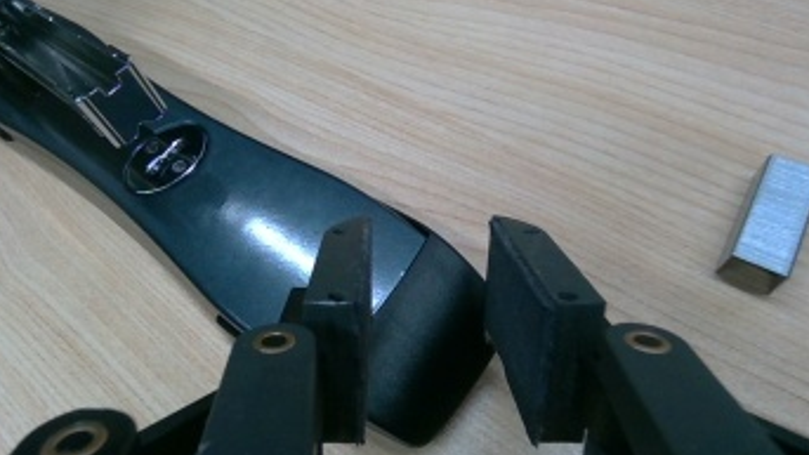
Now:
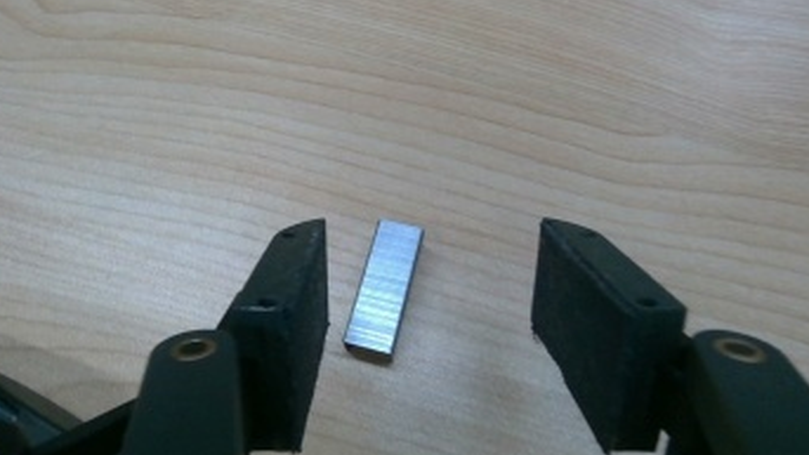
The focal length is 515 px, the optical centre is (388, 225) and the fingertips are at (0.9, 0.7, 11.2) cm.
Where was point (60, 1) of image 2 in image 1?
out of view
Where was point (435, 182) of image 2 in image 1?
out of view
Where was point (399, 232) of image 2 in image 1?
[795, 171]
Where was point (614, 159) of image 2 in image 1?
out of view
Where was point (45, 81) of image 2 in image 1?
[420, 6]
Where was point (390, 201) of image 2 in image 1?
[765, 150]
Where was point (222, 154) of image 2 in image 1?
[582, 82]
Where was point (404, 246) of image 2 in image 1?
[801, 185]
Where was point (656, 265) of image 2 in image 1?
out of view
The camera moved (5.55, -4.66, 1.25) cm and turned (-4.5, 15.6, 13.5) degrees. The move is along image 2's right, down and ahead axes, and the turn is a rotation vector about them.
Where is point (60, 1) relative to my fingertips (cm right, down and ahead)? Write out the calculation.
Match in image 1: out of view, so can't triangulate
Depth ≈ 19.3 cm
Right of the camera ≈ -12.5 cm
Down from the camera ≈ -8.5 cm
Offset = (right, down, depth) - fingertips = (-12.5, -8.5, 19.3) - (0.9, 0.7, 11.2) = (-13.4, -9.2, 8.1) cm
Between the fingers? no
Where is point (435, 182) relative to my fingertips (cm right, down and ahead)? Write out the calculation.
Match in image 1: out of view, so can't triangulate
Depth ≈ 15.5 cm
Right of the camera = (x - centre x) * depth / focal length = (435 - 388) * 15.5 / 515 = 1.4 cm
Down from the camera = (y - centre y) * depth / focal length = (182 - 225) * 15.5 / 515 = -1.3 cm
Offset = (right, down, depth) - fingertips = (1.4, -1.3, 15.5) - (0.9, 0.7, 11.2) = (0.5, -2.0, 4.3) cm
Between the fingers? no
